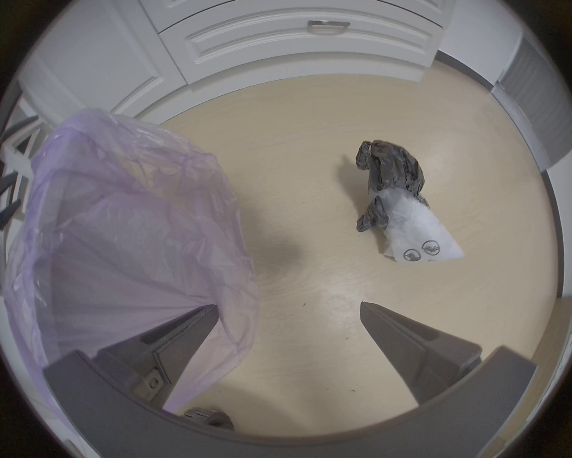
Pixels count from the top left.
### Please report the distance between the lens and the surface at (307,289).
225 millimetres

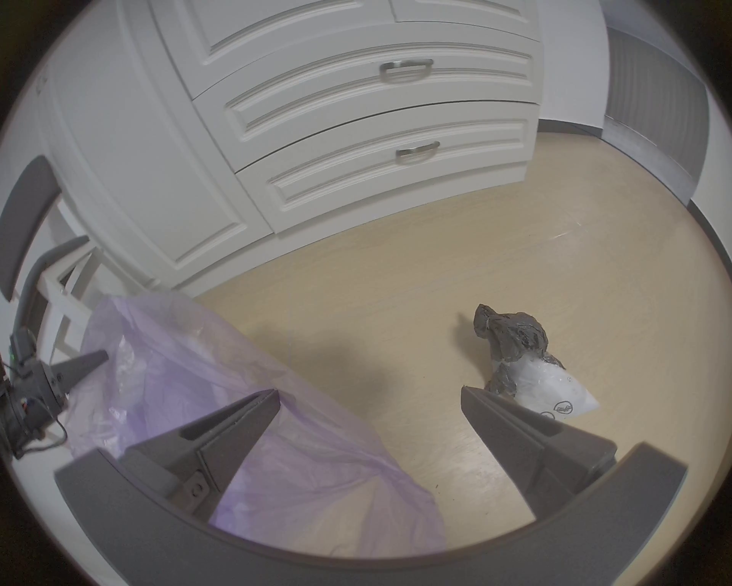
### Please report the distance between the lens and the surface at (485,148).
395 millimetres

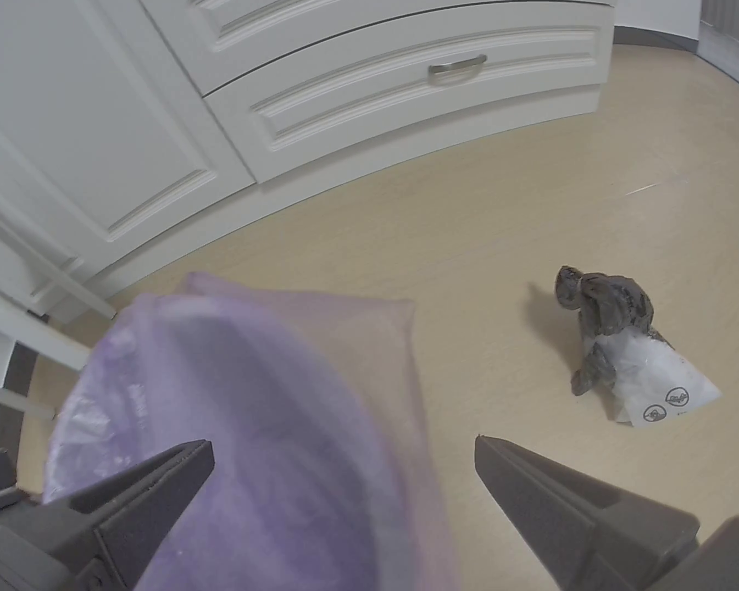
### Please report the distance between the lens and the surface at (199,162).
412 millimetres

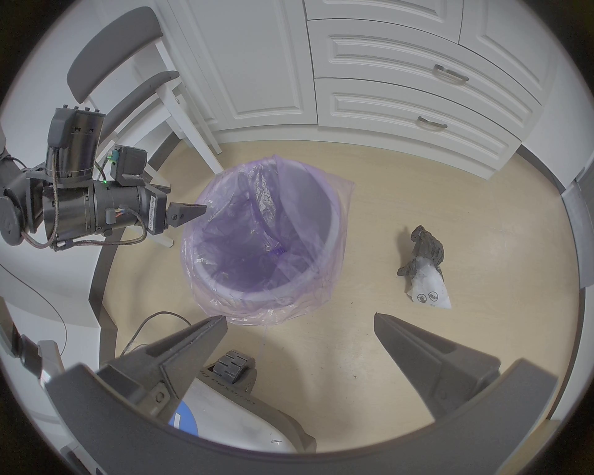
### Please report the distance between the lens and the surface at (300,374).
323 millimetres

